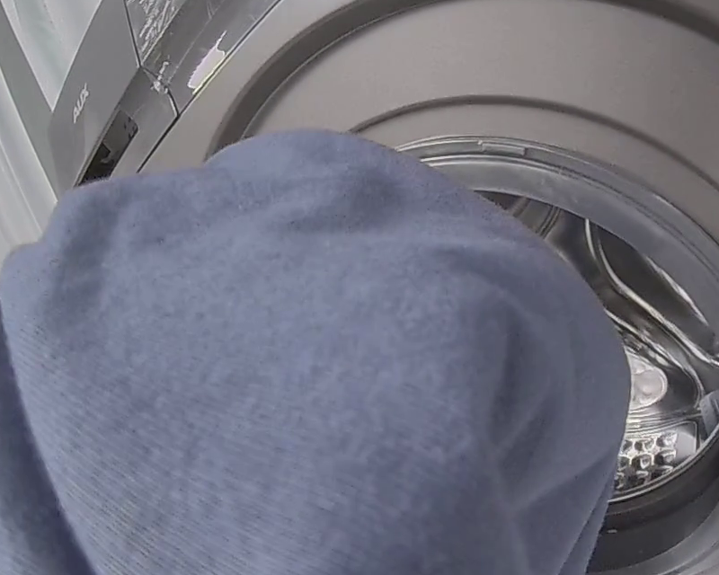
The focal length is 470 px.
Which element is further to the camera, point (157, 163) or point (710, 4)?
point (157, 163)

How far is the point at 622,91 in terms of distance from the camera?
0.154 metres

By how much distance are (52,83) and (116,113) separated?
51.34 inches

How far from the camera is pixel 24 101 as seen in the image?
1.285 m

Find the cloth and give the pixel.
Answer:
(288, 446)

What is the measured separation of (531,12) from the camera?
15.7cm

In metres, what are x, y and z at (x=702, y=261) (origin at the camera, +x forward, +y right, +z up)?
(0.158, 0.136, 0.012)

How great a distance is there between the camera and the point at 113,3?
276mm

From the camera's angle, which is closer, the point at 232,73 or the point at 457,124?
the point at 457,124

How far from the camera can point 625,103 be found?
0.156m

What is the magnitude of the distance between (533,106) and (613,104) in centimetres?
3.3

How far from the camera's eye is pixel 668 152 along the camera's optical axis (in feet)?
0.509

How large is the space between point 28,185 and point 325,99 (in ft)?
5.608

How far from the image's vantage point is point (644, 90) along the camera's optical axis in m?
0.149

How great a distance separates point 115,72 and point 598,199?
31.0cm

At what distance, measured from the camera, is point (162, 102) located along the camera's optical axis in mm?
282

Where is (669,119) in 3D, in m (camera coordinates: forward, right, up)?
(0.148, 0.115, 0.065)

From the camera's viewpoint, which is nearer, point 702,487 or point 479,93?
point 479,93
